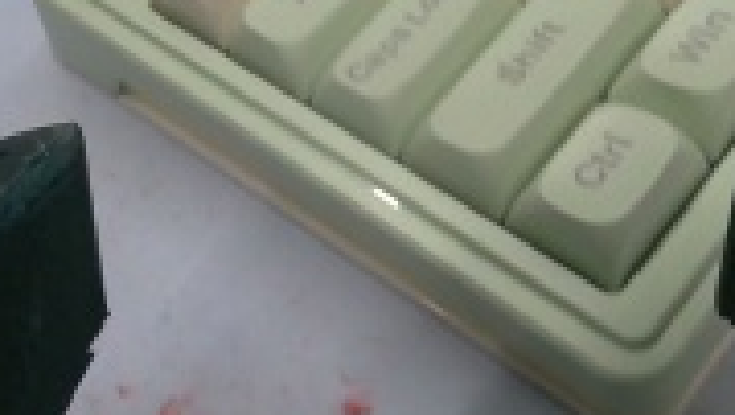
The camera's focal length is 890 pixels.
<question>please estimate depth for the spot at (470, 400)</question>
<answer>0.135 m</answer>
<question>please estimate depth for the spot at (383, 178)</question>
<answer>0.130 m</answer>
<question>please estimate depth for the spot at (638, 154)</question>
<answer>0.115 m</answer>
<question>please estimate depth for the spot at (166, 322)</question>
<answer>0.157 m</answer>
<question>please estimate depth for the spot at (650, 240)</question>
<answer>0.116 m</answer>
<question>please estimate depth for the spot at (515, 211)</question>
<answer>0.121 m</answer>
